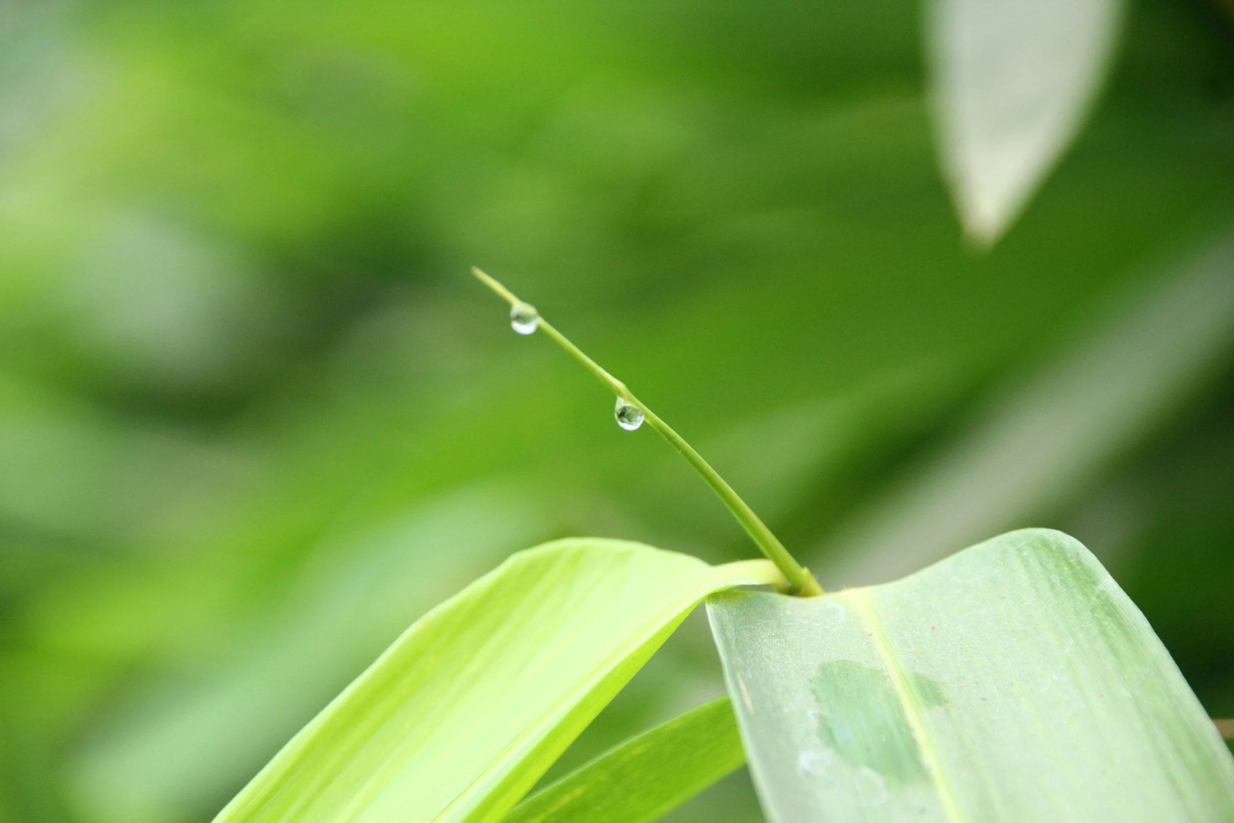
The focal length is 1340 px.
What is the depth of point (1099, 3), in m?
0.175
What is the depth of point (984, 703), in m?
0.109
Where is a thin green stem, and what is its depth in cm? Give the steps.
Position in the image: (689, 453)
Opposite edges: (474, 268), (822, 591)
Apparent span = √((822 - 474)² + (591 - 268)²) = 475 px
True span ≈ 4.3 cm
Depth = focal length × true span / apparent span = 1340 × 4.3 / 475 = 12.1 cm
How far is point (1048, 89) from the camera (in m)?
0.171
